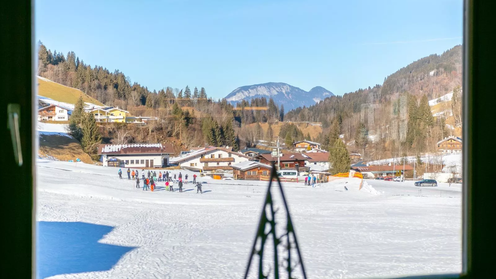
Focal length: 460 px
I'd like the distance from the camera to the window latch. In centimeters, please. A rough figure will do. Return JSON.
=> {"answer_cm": 89}
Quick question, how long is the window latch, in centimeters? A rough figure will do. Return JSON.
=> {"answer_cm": 12}
